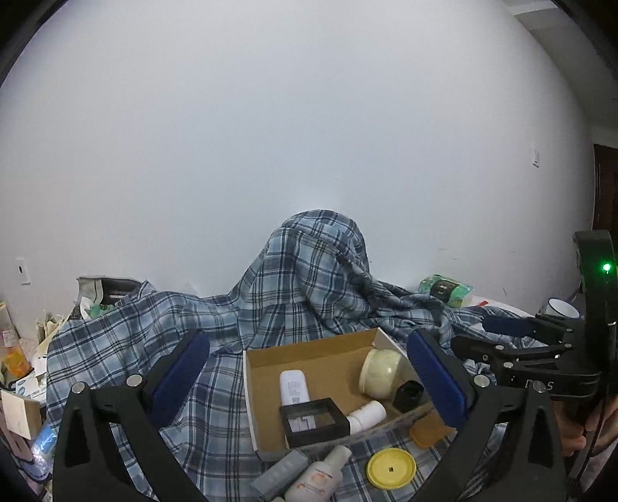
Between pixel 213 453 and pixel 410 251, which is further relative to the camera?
pixel 410 251

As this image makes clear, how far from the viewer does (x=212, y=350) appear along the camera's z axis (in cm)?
36.6

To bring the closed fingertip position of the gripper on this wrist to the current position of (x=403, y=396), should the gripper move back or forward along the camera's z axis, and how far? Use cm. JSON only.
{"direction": "forward", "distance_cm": 12.8}

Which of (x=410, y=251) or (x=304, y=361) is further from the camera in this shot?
(x=410, y=251)

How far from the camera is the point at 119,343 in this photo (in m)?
0.270

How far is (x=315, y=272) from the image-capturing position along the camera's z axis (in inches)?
15.45

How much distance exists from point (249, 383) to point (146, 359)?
0.567 ft

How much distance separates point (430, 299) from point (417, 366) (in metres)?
0.394

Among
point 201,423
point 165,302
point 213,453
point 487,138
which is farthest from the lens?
point 487,138

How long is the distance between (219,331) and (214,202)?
257 mm

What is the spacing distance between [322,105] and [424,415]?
60.2cm

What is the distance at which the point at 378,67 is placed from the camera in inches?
16.69

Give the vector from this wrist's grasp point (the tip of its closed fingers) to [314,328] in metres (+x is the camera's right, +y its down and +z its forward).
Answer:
(0.012, 0.091, 0.298)

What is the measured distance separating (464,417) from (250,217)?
1.603ft

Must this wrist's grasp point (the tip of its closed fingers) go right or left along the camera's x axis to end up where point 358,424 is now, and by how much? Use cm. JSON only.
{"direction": "right", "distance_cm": 5.9}

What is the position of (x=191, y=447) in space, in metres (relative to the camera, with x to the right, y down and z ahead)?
(-0.132, 0.210, 0.180)

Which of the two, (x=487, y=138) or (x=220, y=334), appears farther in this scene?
(x=487, y=138)

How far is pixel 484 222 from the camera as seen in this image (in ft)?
2.189

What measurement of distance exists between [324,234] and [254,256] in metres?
0.193

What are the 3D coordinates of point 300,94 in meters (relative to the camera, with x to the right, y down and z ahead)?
(-0.017, -0.358, 0.420)

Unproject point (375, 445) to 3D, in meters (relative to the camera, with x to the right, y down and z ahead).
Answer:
(0.084, 0.231, 0.222)

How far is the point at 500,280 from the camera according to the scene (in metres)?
0.809

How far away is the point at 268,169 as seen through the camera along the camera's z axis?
463mm

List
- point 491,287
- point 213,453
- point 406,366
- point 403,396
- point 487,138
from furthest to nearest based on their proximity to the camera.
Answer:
point 491,287 > point 487,138 > point 406,366 > point 403,396 > point 213,453

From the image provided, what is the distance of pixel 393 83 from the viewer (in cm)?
44.7

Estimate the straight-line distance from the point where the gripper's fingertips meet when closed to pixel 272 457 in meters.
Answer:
0.199

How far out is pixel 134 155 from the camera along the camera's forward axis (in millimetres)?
371
